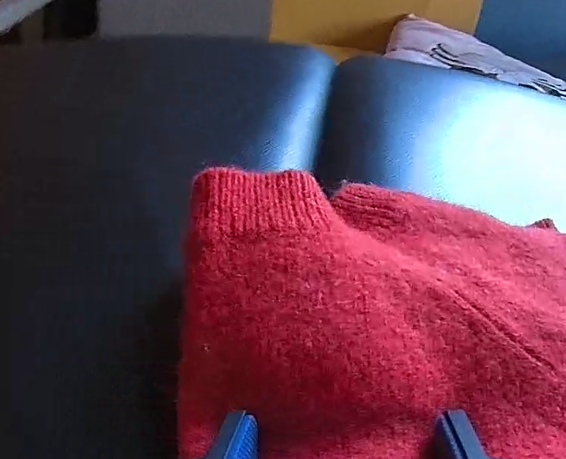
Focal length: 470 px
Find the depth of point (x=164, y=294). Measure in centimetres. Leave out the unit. 17.0
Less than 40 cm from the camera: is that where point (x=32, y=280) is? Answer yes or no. yes
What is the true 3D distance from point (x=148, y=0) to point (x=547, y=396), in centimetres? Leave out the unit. 94.1
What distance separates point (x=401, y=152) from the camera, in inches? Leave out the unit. 9.7
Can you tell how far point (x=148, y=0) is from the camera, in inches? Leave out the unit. 32.4
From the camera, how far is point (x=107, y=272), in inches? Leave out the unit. 6.9
